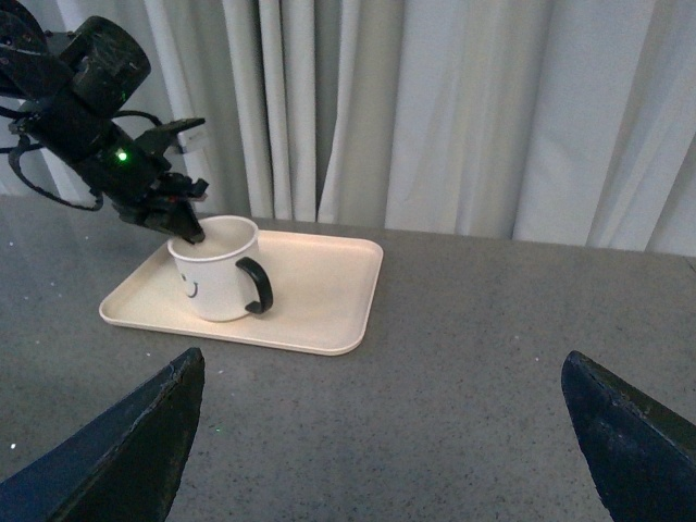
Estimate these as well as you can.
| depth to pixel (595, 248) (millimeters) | 624 |
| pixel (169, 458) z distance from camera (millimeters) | 83 |
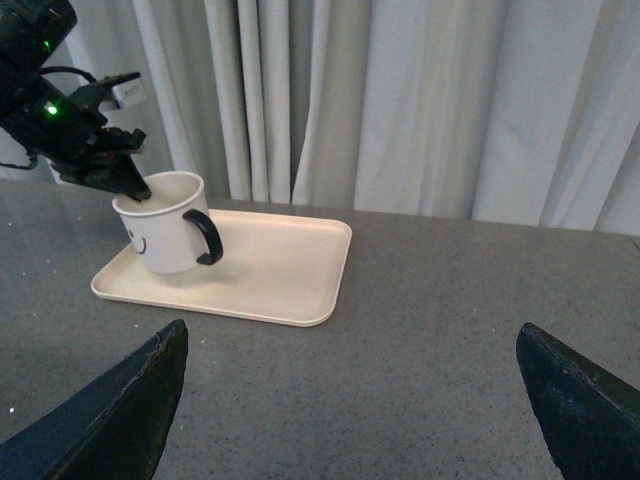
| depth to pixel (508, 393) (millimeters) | 366 |
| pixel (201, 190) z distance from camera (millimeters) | 446 |
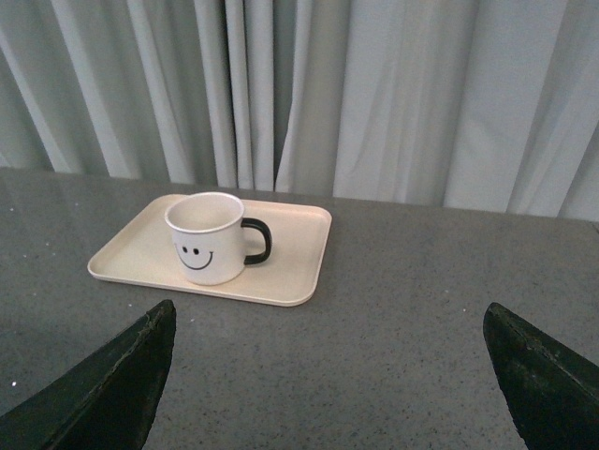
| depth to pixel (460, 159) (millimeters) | 590 |
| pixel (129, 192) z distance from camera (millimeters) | 703 |
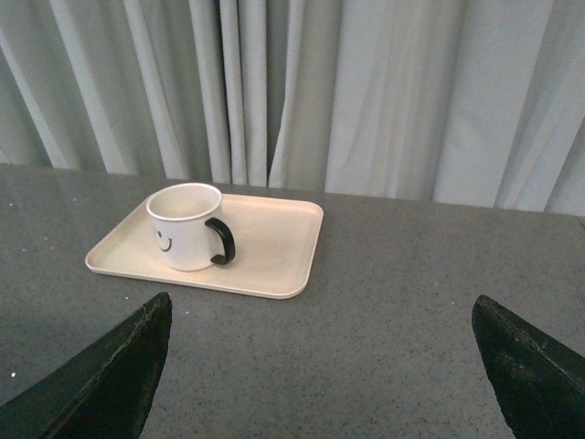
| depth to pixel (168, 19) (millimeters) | 587 |
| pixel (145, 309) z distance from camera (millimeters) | 88 |
